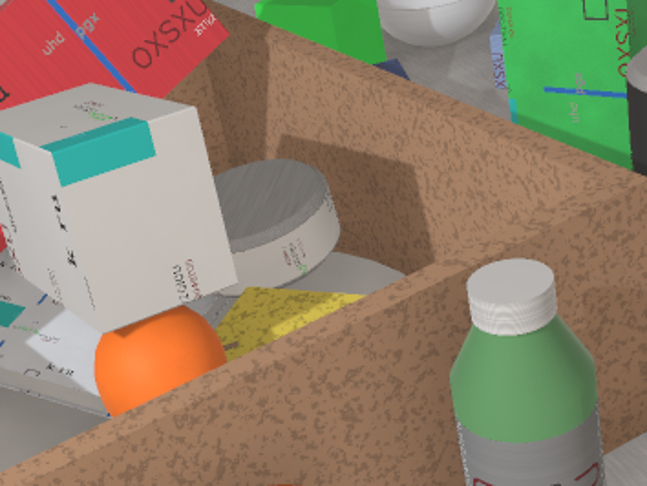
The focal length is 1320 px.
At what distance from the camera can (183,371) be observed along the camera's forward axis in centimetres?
54.0

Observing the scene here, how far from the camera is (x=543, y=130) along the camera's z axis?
74.3 cm

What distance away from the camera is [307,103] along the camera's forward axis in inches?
29.34

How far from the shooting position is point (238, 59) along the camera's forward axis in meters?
0.805

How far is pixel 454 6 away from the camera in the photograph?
983 millimetres

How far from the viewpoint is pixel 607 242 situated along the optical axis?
0.532m

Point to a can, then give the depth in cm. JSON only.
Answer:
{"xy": [276, 221], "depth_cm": 65.8}

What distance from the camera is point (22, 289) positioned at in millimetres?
688
